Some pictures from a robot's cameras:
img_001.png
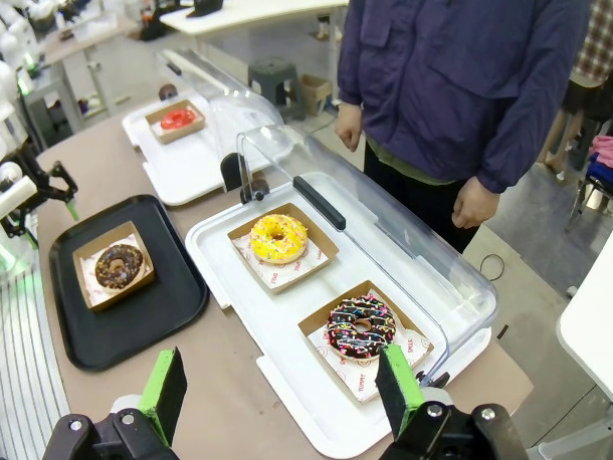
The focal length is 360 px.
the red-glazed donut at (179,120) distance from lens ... 86.4 cm.
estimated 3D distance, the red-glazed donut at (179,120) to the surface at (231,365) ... 65.0 cm.
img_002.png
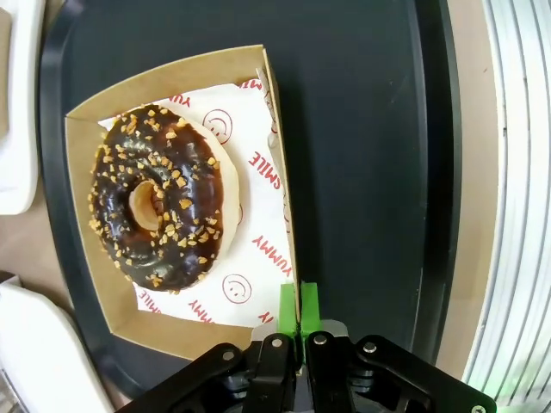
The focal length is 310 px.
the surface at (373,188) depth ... 14.6 cm.
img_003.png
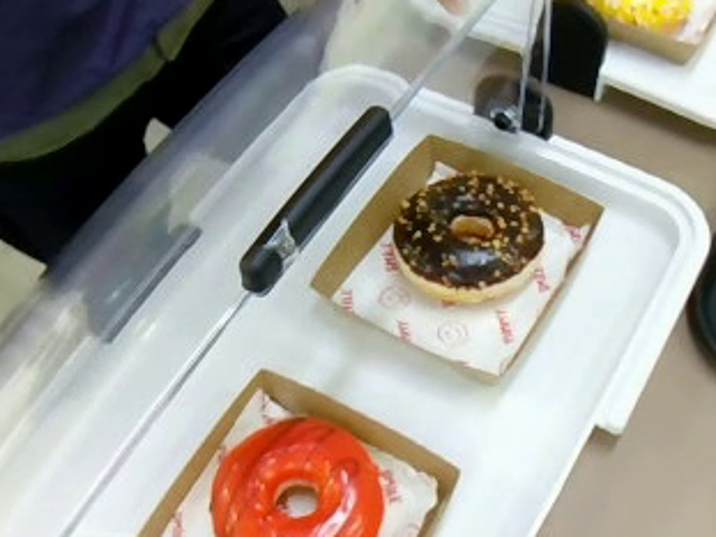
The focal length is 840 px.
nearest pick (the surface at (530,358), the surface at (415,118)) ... The surface at (530,358).
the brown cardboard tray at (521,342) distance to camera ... 49.4 cm.
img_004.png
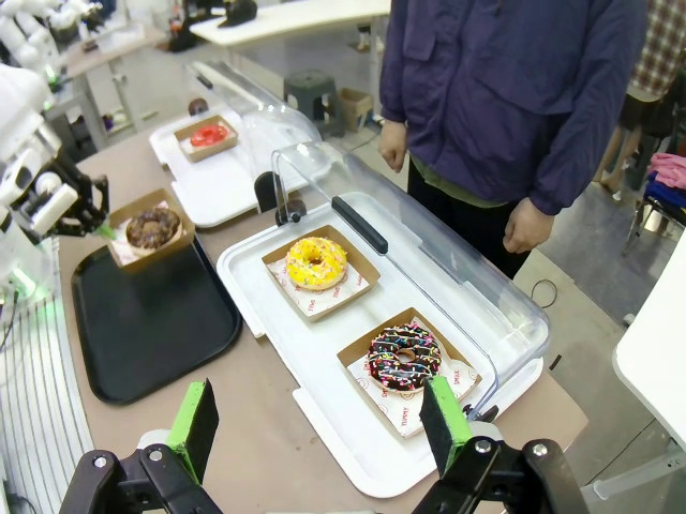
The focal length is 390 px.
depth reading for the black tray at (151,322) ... 55.9 cm.
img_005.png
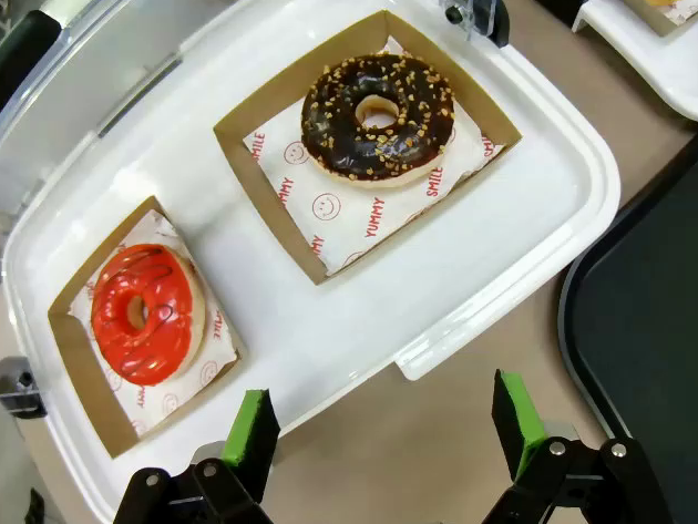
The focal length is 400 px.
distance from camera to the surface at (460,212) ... 22.9 cm.
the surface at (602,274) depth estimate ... 20.9 cm.
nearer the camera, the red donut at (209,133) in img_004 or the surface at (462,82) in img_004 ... The surface at (462,82) in img_004.
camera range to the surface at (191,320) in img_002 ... 17.5 cm.
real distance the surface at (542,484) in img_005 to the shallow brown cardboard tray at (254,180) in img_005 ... 22.7 cm.
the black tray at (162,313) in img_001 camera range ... 52.9 cm.
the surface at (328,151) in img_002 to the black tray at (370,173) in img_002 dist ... 2.3 cm.
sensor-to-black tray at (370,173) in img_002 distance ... 14.5 cm.
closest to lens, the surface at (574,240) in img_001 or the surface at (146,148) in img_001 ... The surface at (146,148) in img_001.
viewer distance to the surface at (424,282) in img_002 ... 14.8 cm.
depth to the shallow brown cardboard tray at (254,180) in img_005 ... 24.6 cm.
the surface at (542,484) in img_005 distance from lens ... 7.0 cm.
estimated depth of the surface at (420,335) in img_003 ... 50.4 cm.
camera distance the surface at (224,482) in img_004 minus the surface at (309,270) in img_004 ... -17.3 cm.
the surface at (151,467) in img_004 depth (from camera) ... 7.3 cm.
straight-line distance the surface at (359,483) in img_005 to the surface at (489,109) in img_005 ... 24.0 cm.
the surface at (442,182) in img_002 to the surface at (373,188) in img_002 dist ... 3.4 cm.
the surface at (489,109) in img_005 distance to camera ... 21.9 cm.
